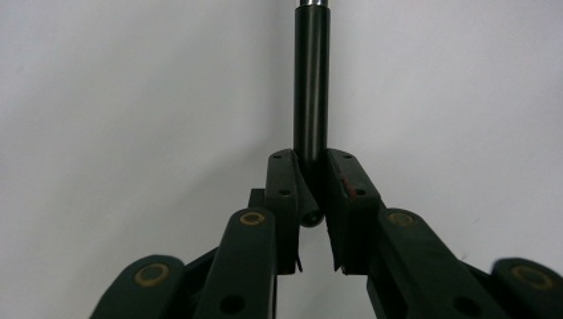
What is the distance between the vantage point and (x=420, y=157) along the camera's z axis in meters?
0.128

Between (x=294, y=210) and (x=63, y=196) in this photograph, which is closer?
(x=294, y=210)

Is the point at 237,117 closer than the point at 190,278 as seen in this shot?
No

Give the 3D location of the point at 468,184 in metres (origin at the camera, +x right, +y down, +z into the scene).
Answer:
(0.086, 0.011, 0.132)

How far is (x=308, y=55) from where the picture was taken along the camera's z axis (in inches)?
3.20

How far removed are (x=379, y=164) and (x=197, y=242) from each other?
86mm

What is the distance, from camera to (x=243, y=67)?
0.119 m

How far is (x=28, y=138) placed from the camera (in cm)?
11.4

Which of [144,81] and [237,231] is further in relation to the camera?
[144,81]

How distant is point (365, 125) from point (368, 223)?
62 millimetres

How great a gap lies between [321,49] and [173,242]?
96 mm

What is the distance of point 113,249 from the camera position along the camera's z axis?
119 millimetres

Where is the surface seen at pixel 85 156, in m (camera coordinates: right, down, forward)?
(-0.079, -0.002, 0.116)

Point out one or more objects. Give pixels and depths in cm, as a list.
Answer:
- handle [311, 100]: 8.4 cm

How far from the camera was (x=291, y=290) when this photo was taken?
0.127 m

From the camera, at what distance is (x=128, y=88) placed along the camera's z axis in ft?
0.380

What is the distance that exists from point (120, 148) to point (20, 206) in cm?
4.6

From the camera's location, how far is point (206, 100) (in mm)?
119
